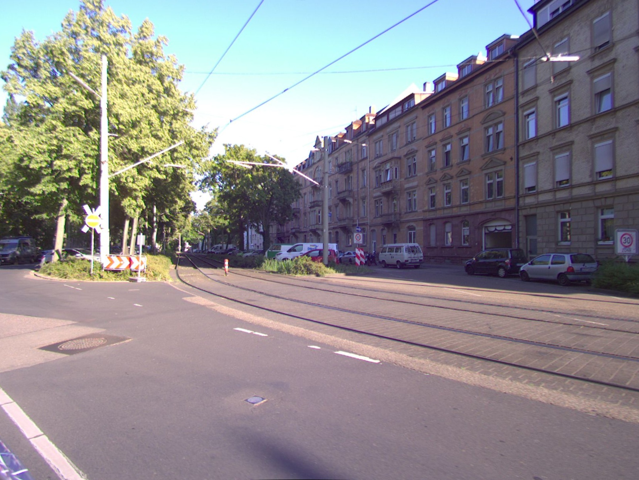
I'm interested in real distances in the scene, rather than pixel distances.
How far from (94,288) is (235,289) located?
559 centimetres

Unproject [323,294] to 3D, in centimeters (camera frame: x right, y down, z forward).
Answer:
(13, 186, 1398)

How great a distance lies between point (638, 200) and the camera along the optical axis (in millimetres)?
20842

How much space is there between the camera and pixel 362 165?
173ft

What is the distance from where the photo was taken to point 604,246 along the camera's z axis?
22.8m

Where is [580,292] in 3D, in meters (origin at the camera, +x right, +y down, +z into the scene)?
(10.50, 2.04, 16.52)

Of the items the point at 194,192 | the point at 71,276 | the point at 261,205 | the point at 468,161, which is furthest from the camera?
the point at 261,205

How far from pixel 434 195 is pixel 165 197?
2492 cm

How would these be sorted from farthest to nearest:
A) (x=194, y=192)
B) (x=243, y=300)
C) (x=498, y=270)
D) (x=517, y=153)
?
(x=194, y=192), (x=517, y=153), (x=498, y=270), (x=243, y=300)

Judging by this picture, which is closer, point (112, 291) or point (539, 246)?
point (112, 291)

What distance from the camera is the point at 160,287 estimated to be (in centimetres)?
1538

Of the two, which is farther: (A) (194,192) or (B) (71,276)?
(A) (194,192)

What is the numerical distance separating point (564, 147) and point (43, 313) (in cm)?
2781

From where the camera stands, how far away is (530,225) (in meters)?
28.6

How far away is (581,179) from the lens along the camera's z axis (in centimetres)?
2407

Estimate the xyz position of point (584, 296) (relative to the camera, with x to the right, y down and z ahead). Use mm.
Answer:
(9557, 1986, 14836)

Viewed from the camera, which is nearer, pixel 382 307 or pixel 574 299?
pixel 382 307

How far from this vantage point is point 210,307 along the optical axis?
10.4 m

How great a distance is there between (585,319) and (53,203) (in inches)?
984

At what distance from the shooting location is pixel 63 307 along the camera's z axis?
399 inches

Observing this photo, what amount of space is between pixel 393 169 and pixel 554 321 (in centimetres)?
3663

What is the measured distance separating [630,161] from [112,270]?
2619cm

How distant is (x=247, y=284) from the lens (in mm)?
17744
